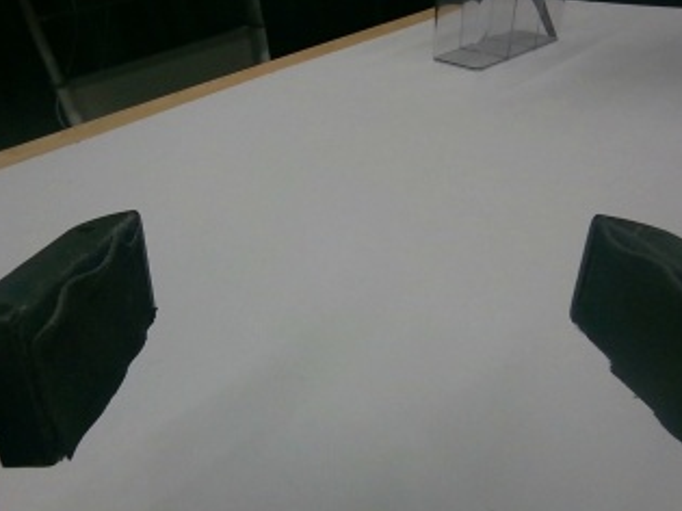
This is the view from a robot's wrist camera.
[INFO] lens-to-spot at pixel 226,470 distance: 0.154 m
[INFO] farther one between the spot at pixel 98,16 and the spot at pixel 618,347: the spot at pixel 98,16
[INFO] camera proximity the spot at pixel 615,306 vs the spot at pixel 291,475: the spot at pixel 615,306
[INFO] dist the spot at pixel 618,347 to the spot at pixel 291,475: 0.109 m
[INFO] camera-to-spot at pixel 20,349 distance: 0.062 m
